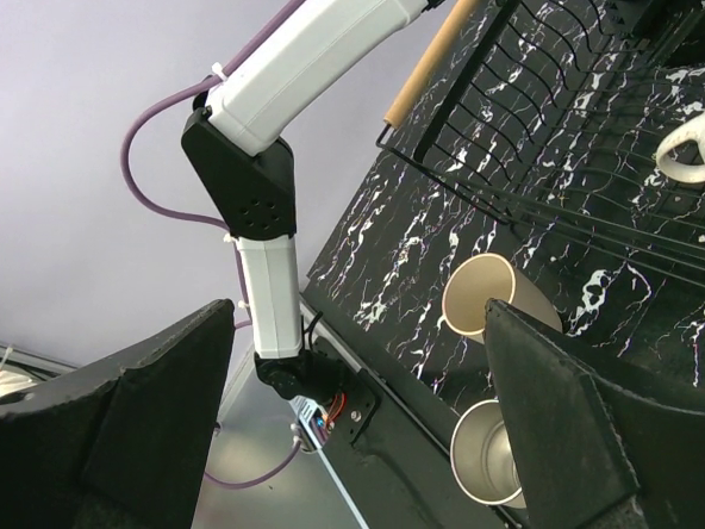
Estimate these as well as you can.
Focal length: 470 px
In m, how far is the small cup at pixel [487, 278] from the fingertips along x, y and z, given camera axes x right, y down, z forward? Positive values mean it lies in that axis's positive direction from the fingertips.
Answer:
(0.122, 0.009, 0.294)
